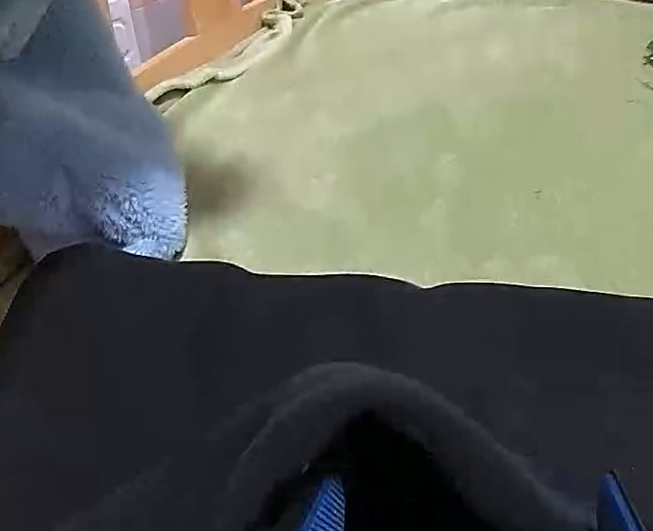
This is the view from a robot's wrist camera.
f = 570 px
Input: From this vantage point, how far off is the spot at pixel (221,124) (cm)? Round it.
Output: The spot at pixel (221,124) sits about 52 cm away.
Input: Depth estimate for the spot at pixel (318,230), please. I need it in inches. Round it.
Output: The depth is 14 in.
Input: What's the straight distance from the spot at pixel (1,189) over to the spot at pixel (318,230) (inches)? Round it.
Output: It comes to 8 in.
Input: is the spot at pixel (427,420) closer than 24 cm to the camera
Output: Yes
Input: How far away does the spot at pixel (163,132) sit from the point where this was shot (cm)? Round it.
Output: Roughly 40 cm.
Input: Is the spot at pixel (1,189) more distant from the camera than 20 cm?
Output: Yes
